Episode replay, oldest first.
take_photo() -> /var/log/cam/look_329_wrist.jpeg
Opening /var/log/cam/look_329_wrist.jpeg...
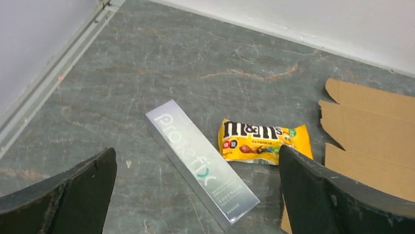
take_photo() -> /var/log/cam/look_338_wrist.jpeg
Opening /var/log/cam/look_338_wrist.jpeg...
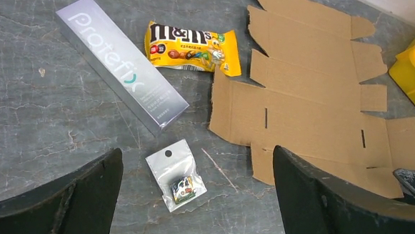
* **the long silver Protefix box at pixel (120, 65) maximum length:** 0.167 m
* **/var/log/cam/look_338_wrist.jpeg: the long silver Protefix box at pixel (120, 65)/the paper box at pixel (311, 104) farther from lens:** The paper box
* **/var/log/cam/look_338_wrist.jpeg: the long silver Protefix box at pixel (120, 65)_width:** 0.052 m
